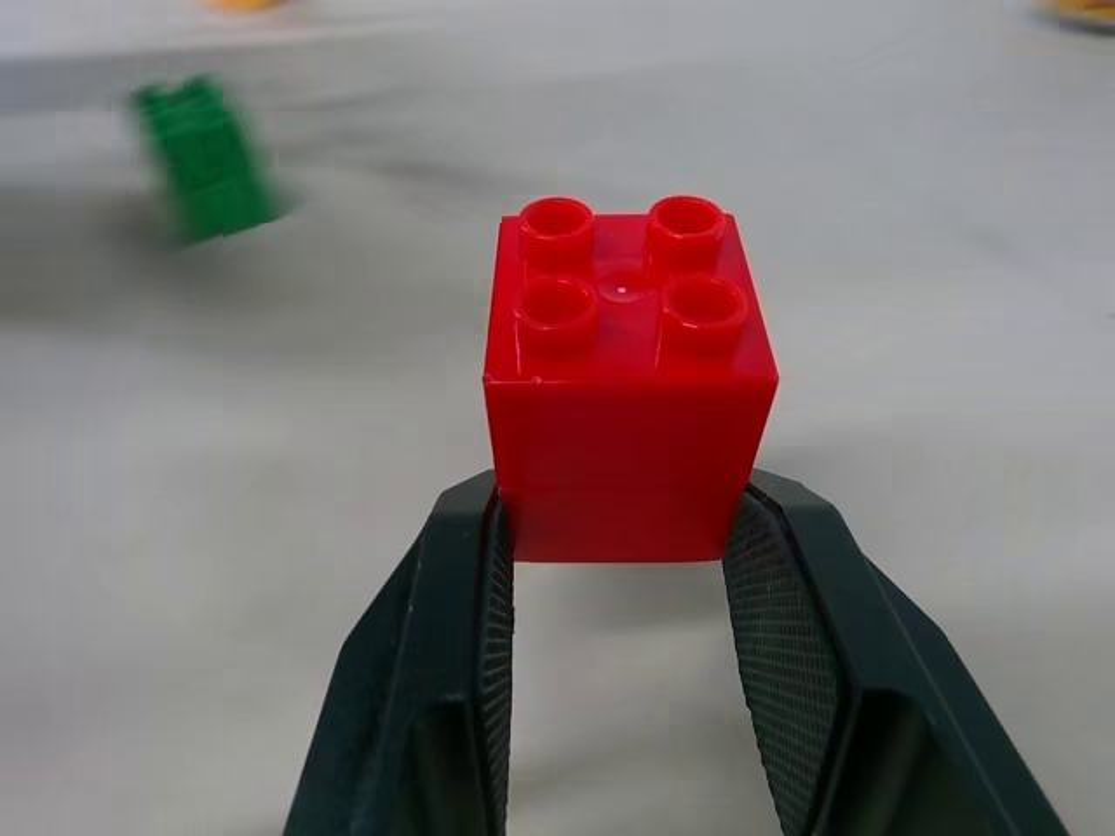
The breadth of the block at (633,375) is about 3.0 centimetres.
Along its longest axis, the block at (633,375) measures 4.6 centimetres.
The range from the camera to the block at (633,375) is 7.3 centimetres.
